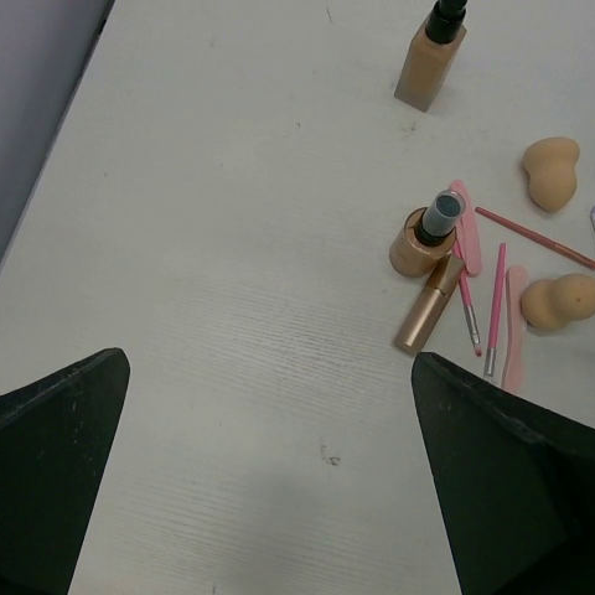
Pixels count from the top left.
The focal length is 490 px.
If the camera were rotated 180 degrees about its viewing axis, would the tan bottle at (434, 46) appear to the left of the gripper? yes
Ranked by vertical place in the image, with rank 1 nearest the top edge, which of the tan bottle at (434, 46) or the rose-gold tube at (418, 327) has the lower-numbered rank? the tan bottle
Measured horizontally, which side edge of the photo is a shorter distance from the rose-gold tube: left or right? right
If something struck the rose-gold tube on its left as seen in the photo, would the rose-gold tube move toward the edge or the middle of the frame? the edge
